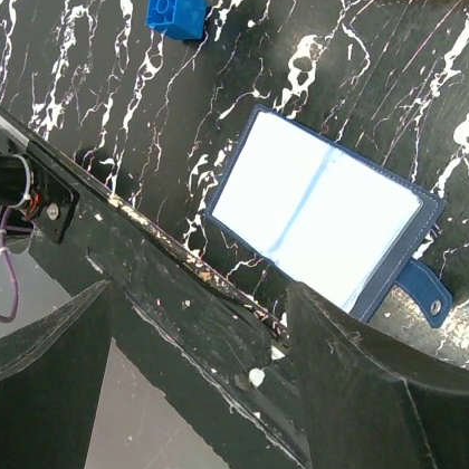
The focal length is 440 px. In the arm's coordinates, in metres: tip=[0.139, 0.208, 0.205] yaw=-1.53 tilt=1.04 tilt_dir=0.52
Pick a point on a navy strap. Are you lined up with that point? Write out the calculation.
Navy strap: at (418, 279)
Spot straight below the gripper: (368, 264)
Gap right in the picture ≈ 0.030 m
Gap up in the picture ≈ -0.008 m
Picture right, in the arm's axes = (cos(yaw), sin(yaw)) = (cos(-1.53), sin(-1.53)) = (0.041, -0.999)
Picture up, in the arm's axes = (-sin(yaw), cos(yaw)) = (0.999, 0.041)
Move = gap right · picture right + gap up · picture up = 0.030 · (0.041, -0.999) + (-0.008) · (0.999, 0.041) = (-0.007, -0.030) m
Target = tip + move = (0.139, 0.208) + (-0.007, -0.030) = (0.132, 0.178) m
Distance to move = √((-0.007)² + (-0.030)²) = 0.031 m
Lined up (within 0.02 m)? 0.031 ≥ 0.02, so no
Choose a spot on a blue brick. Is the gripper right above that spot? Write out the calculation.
Blue brick: at (176, 10)
Spot straight below the gripper: (368, 264)
Gap right in the picture ≈ -0.139 m
Gap up in the picture ≈ 0.201 m
Picture right, in the arm's axes = (cos(yaw), sin(yaw)) = (cos(-1.53), sin(-1.53)) = (0.041, -0.999)
Picture up, in the arm's axes = (-sin(yaw), cos(yaw)) = (0.999, 0.041)
Move = gap right · picture right + gap up · picture up = -0.139 · (0.041, -0.999) + 0.201 · (0.999, 0.041) = (0.195, 0.147) m
Target = tip + move = (0.139, 0.208) + (0.195, 0.147) = (0.334, 0.355) m
Distance to move = √(0.195² + 0.147²) = 0.244 m
Lined up (within 0.02 m)? 0.244 ≥ 0.02, so no
